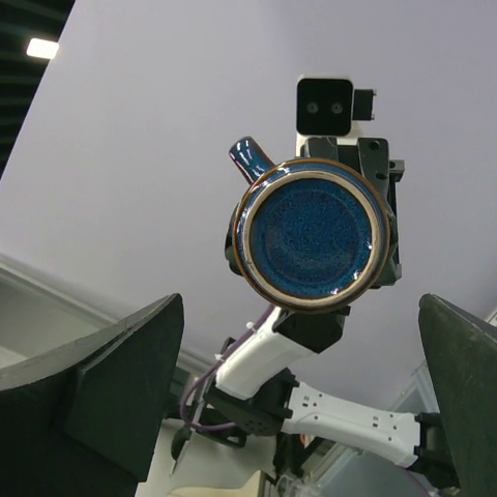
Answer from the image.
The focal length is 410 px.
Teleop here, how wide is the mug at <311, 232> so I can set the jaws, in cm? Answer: 5.7 centimetres wide.
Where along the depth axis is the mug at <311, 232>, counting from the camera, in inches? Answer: Estimated at 5.9 inches.
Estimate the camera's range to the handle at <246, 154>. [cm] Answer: Its depth is about 18.6 centimetres.
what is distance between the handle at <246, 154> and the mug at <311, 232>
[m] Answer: Around 0.060 metres, point to point.
